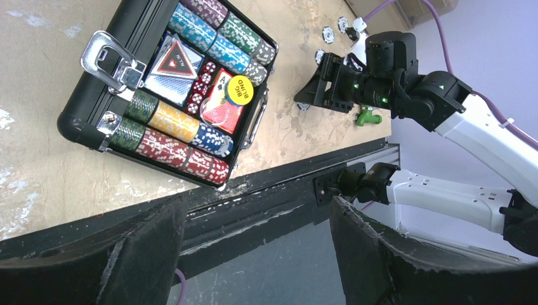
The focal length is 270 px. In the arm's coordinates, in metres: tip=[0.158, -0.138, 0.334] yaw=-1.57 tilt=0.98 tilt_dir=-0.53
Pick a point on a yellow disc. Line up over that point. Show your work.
Yellow disc: at (240, 88)
Spot straight below the gripper: (134, 163)
Offset right in the image ≈ 0.158 m
Offset up in the image ≈ 0.125 m
Image right, in the arm's axes = (cos(yaw), sin(yaw)) = (cos(-1.57), sin(-1.57)) = (0.001, -1.000)
Image up, in the arm's axes = (-sin(yaw), cos(yaw)) = (1.000, 0.001)
Move = offset right × image right + offset up × image up = 0.158 × (0.001, -1.000) + 0.125 × (1.000, 0.001) = (0.125, -0.158) m
Target = tip + move = (0.158, -0.138) + (0.125, -0.158) = (0.283, -0.296) m
Distance to move = √(0.125² + (-0.158)²) = 0.201 m
Lined up before the move (within 0.02 m)? 0.201 ≥ 0.02, so no
